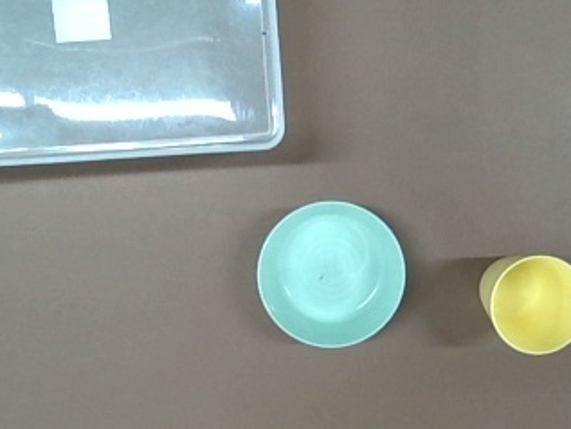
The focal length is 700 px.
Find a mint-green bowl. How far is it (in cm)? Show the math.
Pixel: (332, 269)
Endpoints: (258, 274), (404, 274)
Apparent size = 404 - 258 = 146 px
True size ≈ 12.1 cm
Depth = focal length * true size / apparent size = 700 * 12.1 / 146 = 58.0 cm
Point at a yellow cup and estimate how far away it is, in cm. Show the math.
Pixel: (534, 296)
Endpoints: (534, 256), (534, 354)
Apparent size = 354 - 256 = 98 px
True size ≈ 7.5 cm
Depth = focal length * true size / apparent size = 700 * 7.5 / 98 = 53.6 cm
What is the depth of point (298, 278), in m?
0.605
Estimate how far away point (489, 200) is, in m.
0.601
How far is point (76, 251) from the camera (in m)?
0.597
